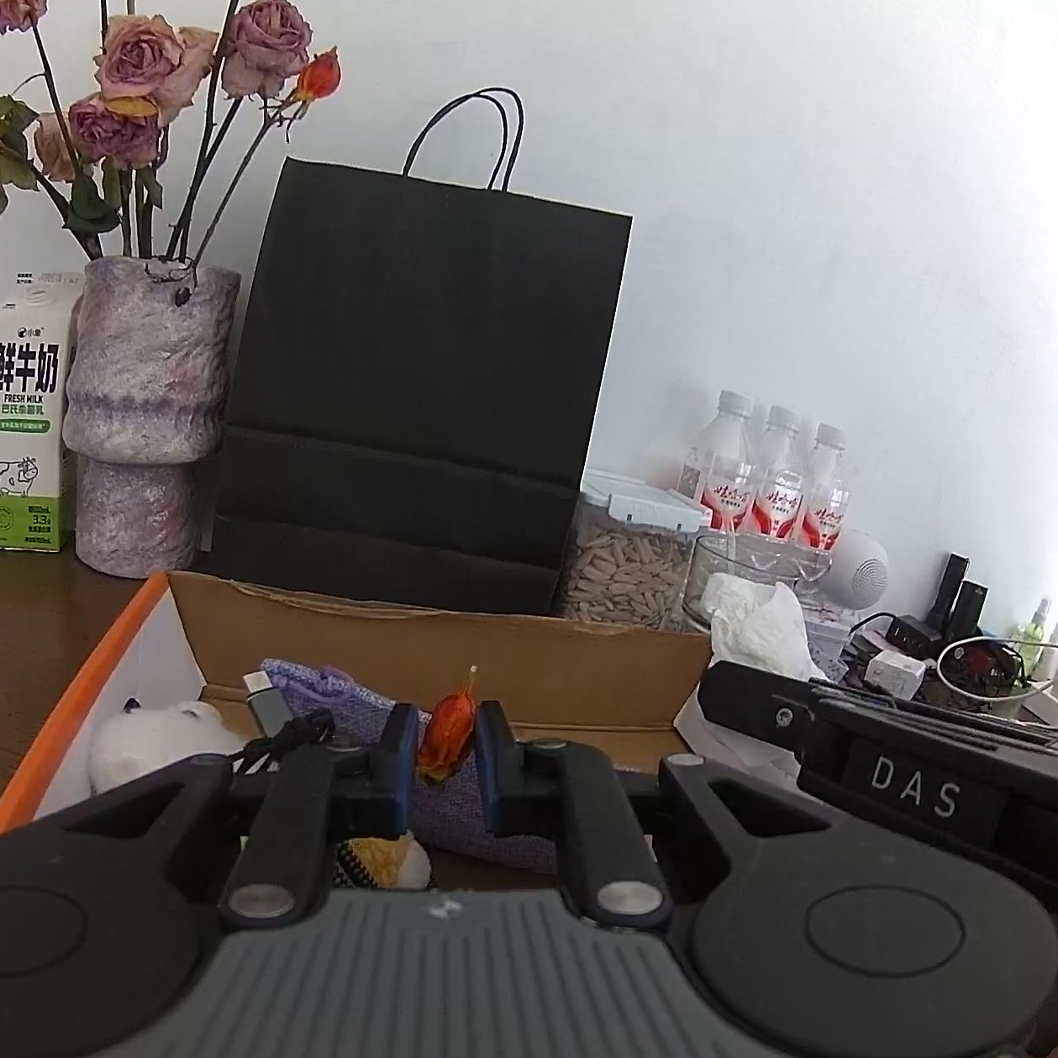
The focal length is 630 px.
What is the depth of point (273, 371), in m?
0.41
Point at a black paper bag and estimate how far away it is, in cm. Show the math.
Position in the image: (419, 404)
Opposite edges: (235, 361), (592, 427)
Span in the image = sqrt((592 - 235)^2 + (427 - 361)^2) = 363 px
Real span ≈ 25.4 cm
Distance = focal length * real span / span in the image = 630 * 25.4 / 363 = 44.1 cm
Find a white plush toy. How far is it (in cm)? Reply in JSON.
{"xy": [159, 740], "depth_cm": 18.1}
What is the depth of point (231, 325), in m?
0.44
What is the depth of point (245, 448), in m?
0.42
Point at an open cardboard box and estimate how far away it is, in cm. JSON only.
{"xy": [436, 652], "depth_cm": 33.6}
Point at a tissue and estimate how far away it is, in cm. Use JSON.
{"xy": [760, 618], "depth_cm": 18.1}
